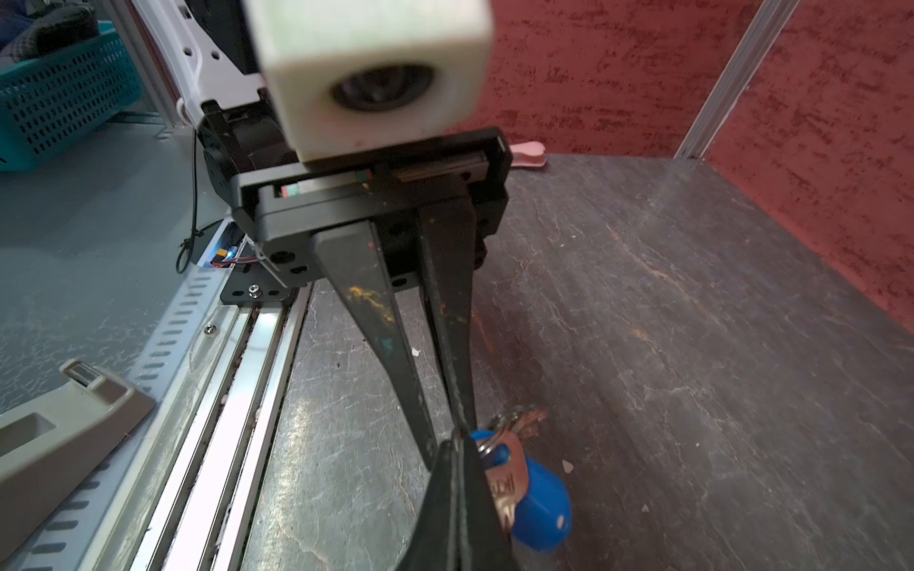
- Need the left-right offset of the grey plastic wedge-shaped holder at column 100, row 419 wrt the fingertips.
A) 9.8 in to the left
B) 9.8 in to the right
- A) 9.8 in to the left
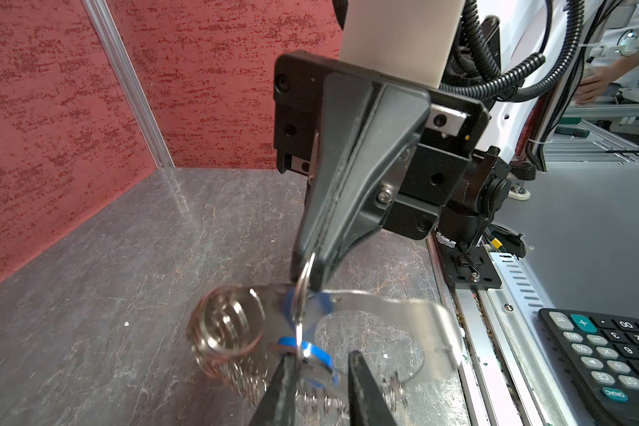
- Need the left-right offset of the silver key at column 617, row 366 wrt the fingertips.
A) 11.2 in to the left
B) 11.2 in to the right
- B) 11.2 in to the right
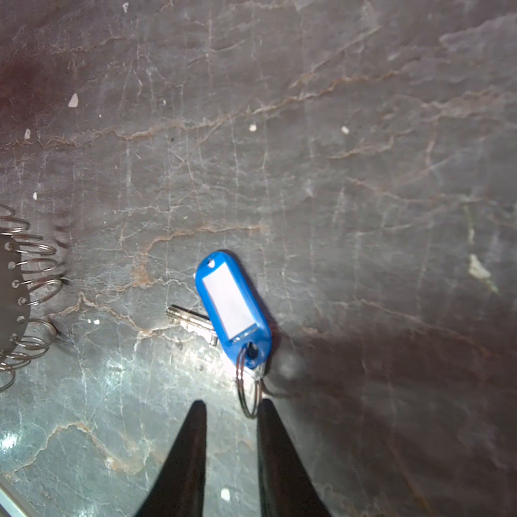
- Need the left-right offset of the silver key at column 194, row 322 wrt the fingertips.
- 0.7 in to the left
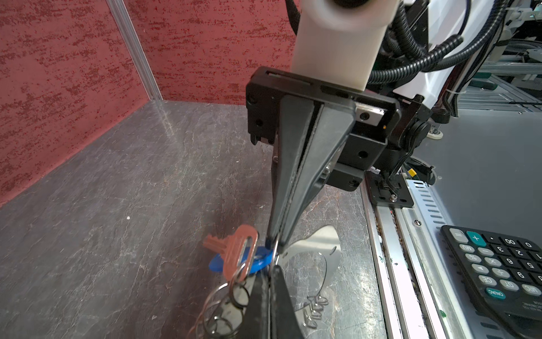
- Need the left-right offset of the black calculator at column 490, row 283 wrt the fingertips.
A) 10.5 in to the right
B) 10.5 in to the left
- A) 10.5 in to the right
